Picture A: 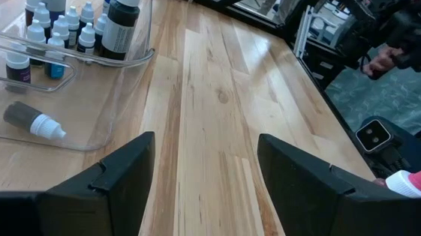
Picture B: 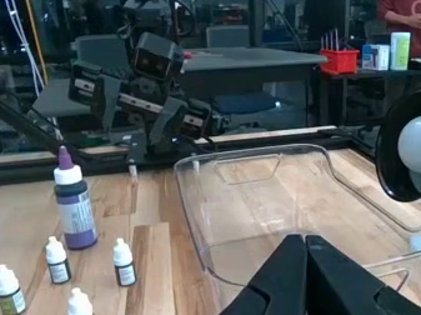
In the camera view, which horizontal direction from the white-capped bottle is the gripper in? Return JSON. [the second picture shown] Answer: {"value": "right"}
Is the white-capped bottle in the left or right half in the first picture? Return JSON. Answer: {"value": "left"}
